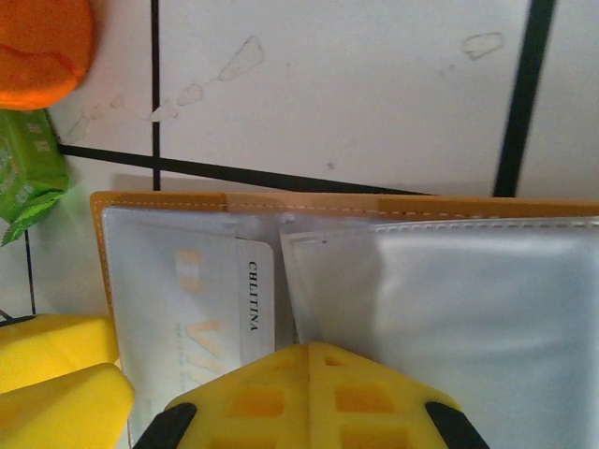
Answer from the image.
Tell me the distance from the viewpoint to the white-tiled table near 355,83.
~0.08 m
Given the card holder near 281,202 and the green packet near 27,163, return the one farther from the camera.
the green packet
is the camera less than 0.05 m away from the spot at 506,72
no
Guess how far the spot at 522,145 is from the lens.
~0.07 m
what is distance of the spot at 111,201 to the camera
~0.13 m
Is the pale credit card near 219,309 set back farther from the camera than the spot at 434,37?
yes
